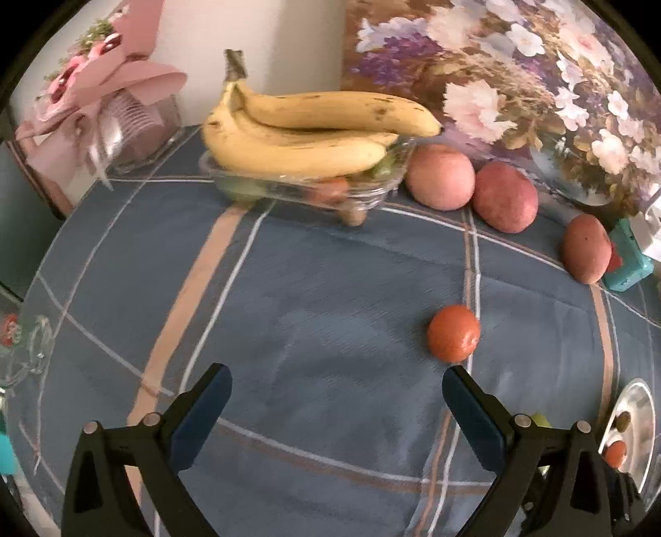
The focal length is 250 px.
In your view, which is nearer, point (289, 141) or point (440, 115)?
point (289, 141)

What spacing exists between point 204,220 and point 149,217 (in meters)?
0.088

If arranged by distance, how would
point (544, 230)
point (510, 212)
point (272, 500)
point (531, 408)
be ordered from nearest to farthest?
point (272, 500)
point (531, 408)
point (510, 212)
point (544, 230)

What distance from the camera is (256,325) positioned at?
0.174 meters

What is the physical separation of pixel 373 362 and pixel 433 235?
0.125 m

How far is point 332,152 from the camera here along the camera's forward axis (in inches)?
6.67

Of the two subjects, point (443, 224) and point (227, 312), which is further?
point (443, 224)

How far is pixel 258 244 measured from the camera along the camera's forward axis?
0.206m

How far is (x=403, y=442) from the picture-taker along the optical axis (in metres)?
0.138

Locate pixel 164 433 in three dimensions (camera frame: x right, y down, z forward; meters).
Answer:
(-0.052, 0.044, 0.055)

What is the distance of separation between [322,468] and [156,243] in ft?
0.821

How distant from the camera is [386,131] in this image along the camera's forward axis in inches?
6.88

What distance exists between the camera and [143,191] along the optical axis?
0.254 metres

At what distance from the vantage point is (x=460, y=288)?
187 millimetres

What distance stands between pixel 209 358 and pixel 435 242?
0.205 metres

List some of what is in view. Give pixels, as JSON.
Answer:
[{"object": "glass dish", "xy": [372, 191]}, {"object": "glass mug", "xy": [24, 351]}, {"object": "pink bouquet", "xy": [111, 91]}]

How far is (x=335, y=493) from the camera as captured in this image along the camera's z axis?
0.122 meters

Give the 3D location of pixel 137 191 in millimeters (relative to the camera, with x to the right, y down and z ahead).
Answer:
(-275, -138, 255)
